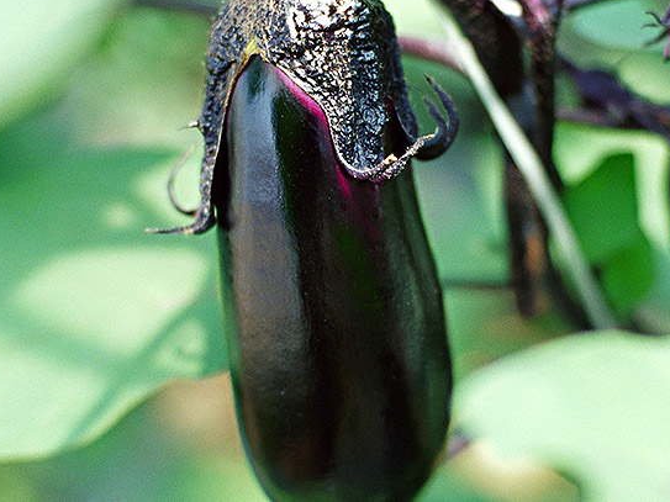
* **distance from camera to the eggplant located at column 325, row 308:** 35.0 cm
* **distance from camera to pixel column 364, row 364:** 35.8 cm
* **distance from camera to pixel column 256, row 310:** 35.4 cm
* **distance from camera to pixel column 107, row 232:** 47.3 cm
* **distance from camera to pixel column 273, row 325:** 35.3 cm
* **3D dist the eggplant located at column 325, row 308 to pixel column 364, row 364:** 1.9 cm
